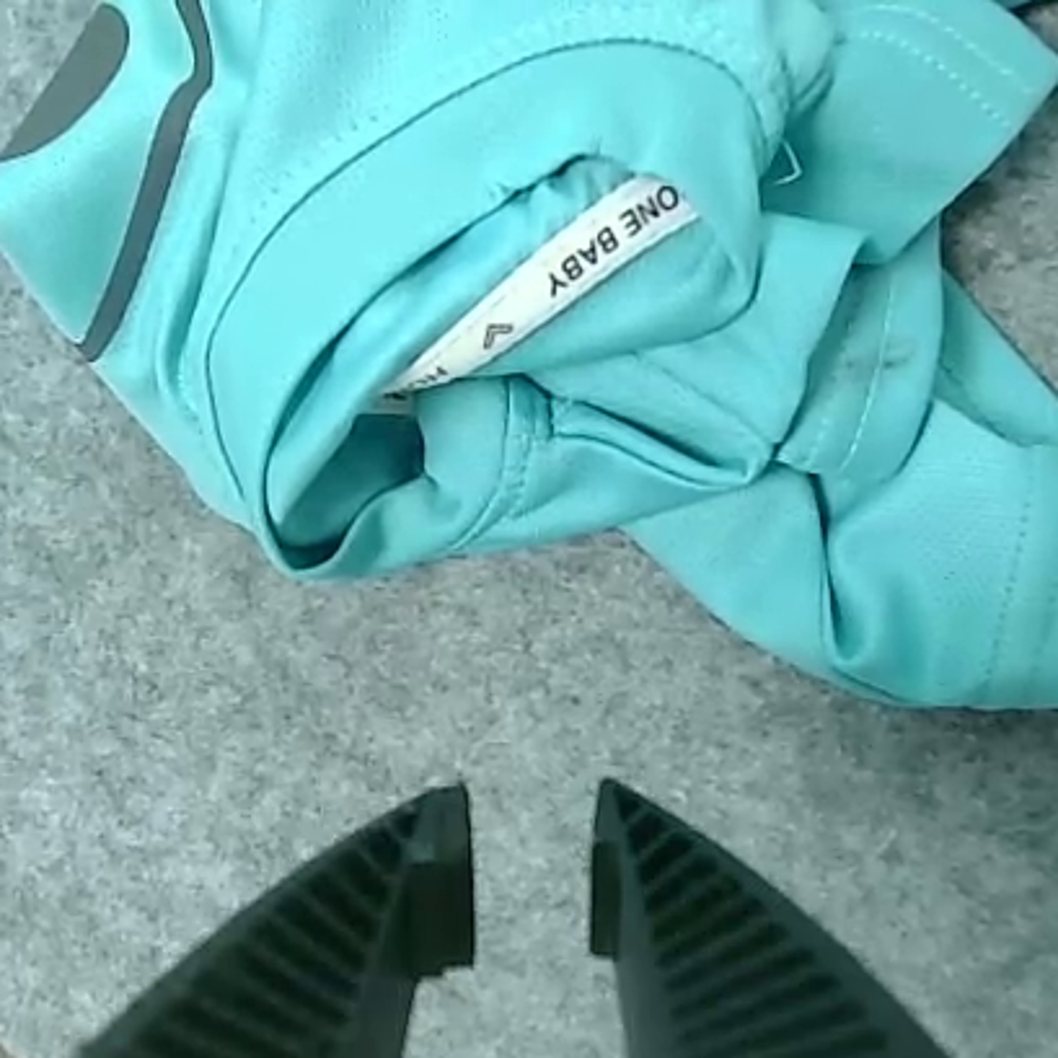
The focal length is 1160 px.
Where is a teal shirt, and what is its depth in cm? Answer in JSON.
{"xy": [249, 200], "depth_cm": 18.3}
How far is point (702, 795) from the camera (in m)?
0.218
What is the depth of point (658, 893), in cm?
11.8
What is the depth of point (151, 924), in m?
0.243
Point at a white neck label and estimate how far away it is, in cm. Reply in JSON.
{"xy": [640, 213], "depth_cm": 17.1}
